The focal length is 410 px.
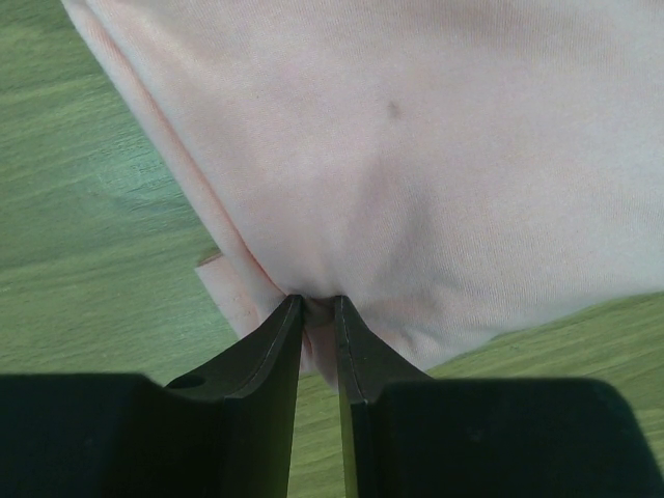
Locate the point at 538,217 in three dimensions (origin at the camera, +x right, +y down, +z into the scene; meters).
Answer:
(0.074, -0.013, 0.146)

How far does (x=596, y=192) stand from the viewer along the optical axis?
0.481ft

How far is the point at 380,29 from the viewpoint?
0.438 feet

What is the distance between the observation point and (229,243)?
0.151m

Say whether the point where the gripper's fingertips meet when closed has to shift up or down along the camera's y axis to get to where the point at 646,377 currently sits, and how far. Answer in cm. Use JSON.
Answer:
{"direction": "down", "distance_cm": 3.8}

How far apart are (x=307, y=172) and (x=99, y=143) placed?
0.244 ft

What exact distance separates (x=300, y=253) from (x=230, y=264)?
1.10 inches

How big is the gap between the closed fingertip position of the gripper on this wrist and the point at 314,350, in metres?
0.025

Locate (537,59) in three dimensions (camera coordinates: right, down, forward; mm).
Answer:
(70, -67, 138)

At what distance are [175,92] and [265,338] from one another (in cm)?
8.9

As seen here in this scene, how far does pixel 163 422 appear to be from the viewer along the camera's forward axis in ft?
0.126

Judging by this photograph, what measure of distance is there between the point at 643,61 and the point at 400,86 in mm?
84

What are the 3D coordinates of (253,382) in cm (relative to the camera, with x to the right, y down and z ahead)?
(-1.4, 2.3, 7.2)

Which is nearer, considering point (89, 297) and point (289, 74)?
point (289, 74)

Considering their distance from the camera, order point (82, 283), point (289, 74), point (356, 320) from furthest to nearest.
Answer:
1. point (82, 283)
2. point (289, 74)
3. point (356, 320)

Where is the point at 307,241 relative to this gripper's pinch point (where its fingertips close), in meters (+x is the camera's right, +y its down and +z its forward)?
(-0.004, -0.023, 0.000)

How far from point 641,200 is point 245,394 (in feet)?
0.519

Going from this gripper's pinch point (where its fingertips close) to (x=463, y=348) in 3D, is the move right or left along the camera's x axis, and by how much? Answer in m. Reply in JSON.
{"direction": "right", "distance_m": 0.058}

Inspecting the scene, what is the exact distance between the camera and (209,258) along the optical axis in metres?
0.156

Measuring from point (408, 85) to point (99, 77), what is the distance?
105 mm

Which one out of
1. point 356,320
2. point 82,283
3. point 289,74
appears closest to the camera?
point 356,320

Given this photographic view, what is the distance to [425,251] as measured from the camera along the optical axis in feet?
0.484

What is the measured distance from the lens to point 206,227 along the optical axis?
0.150m

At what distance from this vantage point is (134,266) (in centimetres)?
15.6

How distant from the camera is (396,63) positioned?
138 millimetres

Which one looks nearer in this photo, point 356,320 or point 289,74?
point 356,320

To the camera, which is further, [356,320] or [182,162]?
[182,162]
